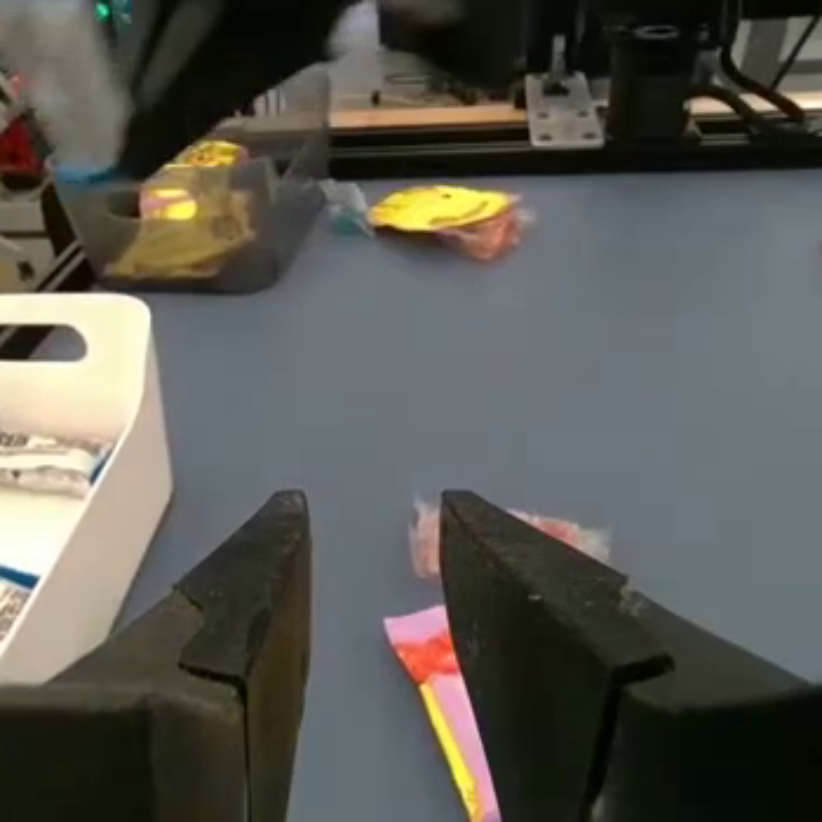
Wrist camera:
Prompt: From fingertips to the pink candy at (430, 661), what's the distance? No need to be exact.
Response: The fingertips are 141mm from the pink candy at (430, 661).

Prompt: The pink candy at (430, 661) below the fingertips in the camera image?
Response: Yes.

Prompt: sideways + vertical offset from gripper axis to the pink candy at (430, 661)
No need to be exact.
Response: To center the pink candy at (430, 661) on the tool axis, the gripper moves 28mm to the right and 98mm down.

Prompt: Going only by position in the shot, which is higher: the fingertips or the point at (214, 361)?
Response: The point at (214, 361) is higher in the shot.

